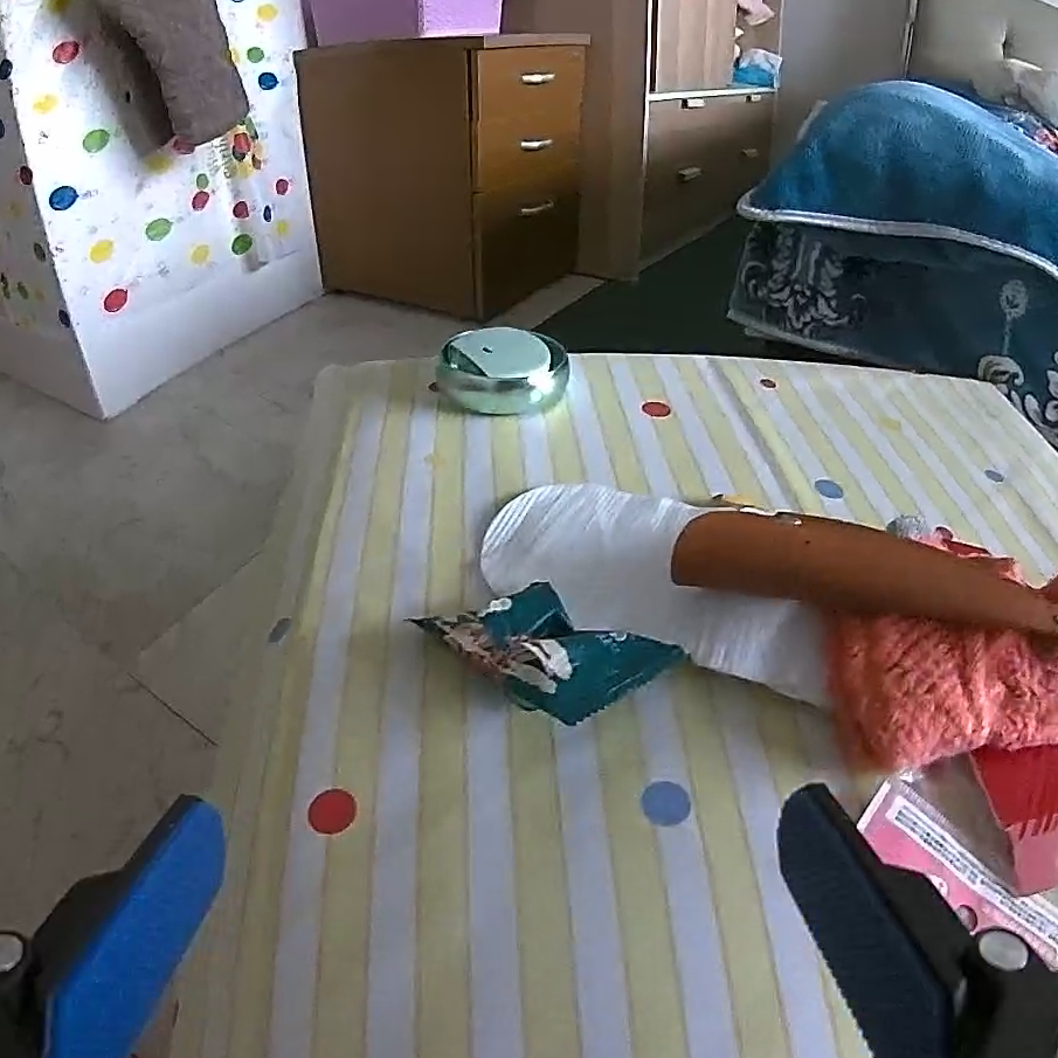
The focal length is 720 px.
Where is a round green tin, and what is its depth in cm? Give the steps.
Position in the image: (502, 368)
Endpoints: (435, 371), (569, 371)
Size in the image = 569 - 435 = 134 px
Actual size ~ 6.9 cm
Depth = focal length * actual size / size in the image = 720 * 6.9 / 134 = 37.1 cm
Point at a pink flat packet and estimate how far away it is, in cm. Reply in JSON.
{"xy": [956, 862], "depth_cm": 18.2}
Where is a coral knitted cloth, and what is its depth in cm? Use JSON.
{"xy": [994, 673], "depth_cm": 20.7}
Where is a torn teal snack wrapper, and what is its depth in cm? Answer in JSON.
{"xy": [560, 658], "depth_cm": 20.6}
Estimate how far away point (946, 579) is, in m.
0.207
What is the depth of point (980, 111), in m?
0.417
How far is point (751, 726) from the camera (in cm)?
22.4
